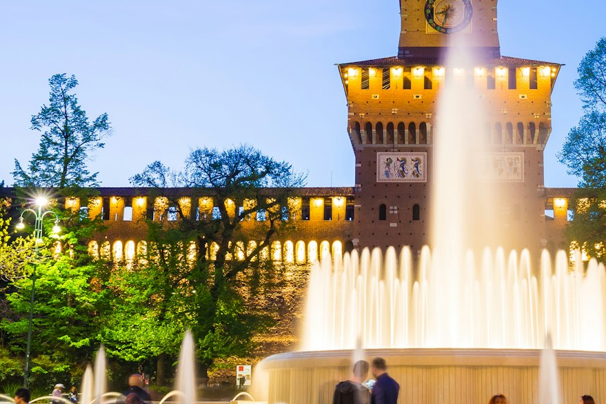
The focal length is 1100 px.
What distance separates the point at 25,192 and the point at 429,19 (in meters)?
25.2

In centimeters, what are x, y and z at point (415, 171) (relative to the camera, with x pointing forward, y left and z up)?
(5548, -570, 155)

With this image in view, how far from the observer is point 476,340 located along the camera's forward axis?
80.0 feet

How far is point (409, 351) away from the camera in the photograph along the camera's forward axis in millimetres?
17303

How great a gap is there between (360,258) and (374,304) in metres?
28.7

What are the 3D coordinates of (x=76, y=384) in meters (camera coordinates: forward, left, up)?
(46.63, 9.15, -7.44)

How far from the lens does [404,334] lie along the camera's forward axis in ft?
82.8

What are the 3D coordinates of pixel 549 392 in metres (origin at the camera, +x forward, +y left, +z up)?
(17.04, -3.87, -3.01)

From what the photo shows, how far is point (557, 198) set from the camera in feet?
185

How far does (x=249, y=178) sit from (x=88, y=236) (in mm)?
8228

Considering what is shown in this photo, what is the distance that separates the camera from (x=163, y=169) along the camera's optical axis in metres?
53.8

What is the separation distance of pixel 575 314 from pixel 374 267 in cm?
2587

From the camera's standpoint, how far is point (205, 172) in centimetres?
5167

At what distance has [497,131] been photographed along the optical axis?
55.4 meters

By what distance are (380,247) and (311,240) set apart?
5.64m

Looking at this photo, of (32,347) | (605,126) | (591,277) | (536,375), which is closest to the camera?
(536,375)

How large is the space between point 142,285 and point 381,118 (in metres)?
16.1

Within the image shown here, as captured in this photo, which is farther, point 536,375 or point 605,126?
point 605,126

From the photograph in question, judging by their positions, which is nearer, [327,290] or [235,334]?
[327,290]

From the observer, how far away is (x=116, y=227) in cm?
6042

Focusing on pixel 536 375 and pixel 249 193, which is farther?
pixel 249 193

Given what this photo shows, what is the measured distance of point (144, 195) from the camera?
59.7 meters

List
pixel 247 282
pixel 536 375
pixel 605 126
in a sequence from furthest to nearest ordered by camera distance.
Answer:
1. pixel 247 282
2. pixel 605 126
3. pixel 536 375
